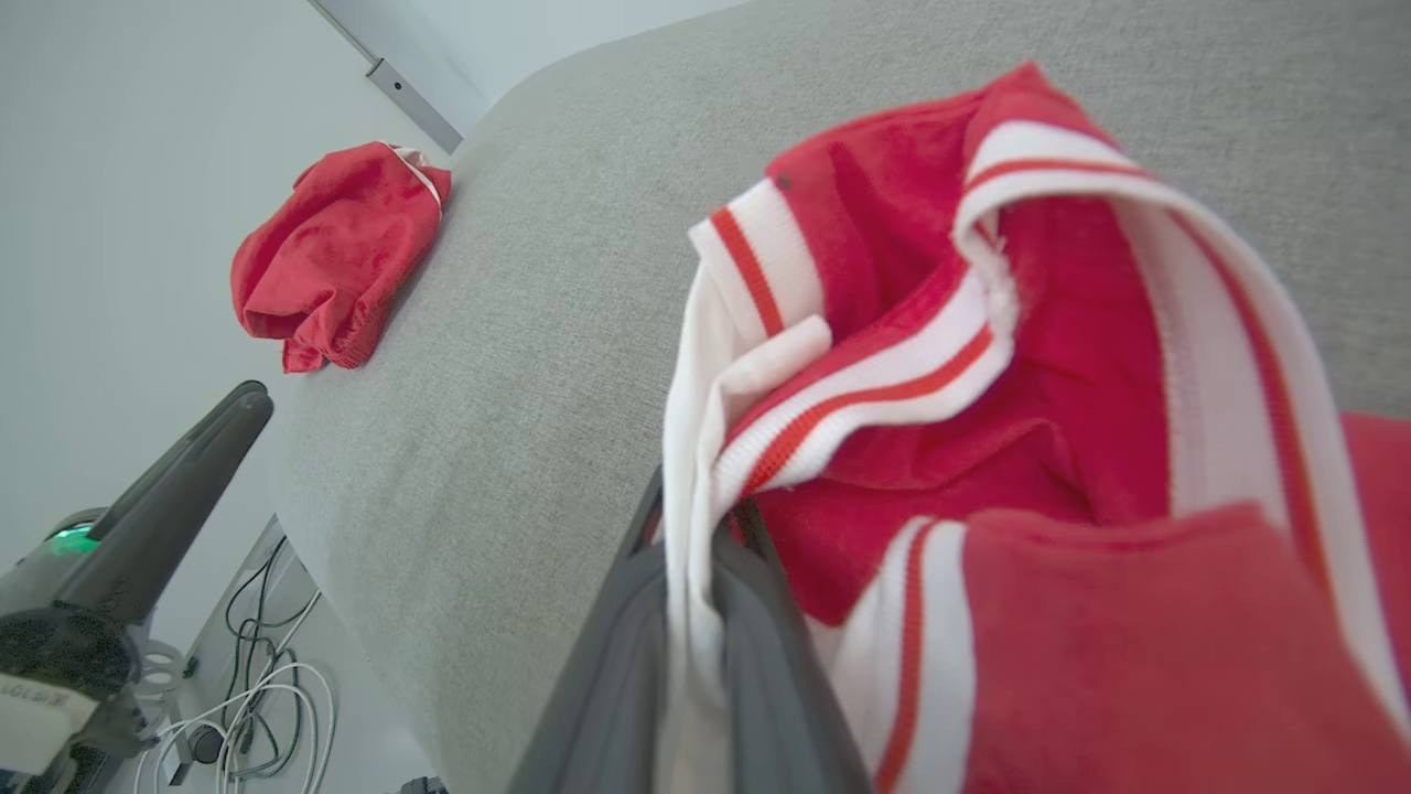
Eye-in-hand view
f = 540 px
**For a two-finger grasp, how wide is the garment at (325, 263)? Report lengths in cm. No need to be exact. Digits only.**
10

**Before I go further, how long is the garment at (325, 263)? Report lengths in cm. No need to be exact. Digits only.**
15

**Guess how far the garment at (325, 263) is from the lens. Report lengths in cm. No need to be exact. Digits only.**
35

